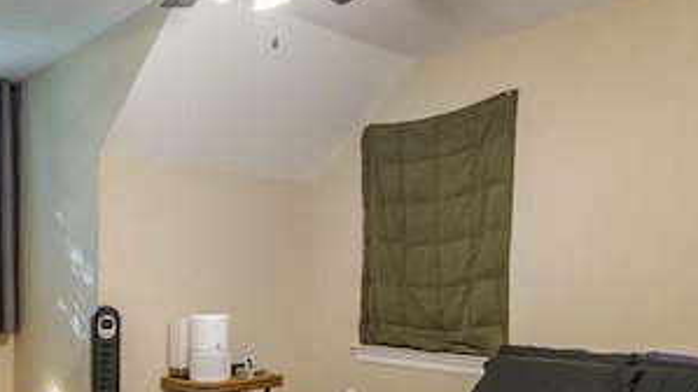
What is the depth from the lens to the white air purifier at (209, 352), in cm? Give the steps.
Edge pixels: (209, 313), (209, 382)
Real size across the line of sight ≈ 39.9 cm
Apparent size = 382 - 313 = 69 px
Focal length ≈ 670 px
Depth = focal length × real size / apparent size = 670 × 39.9 / 69 = 387.4 cm
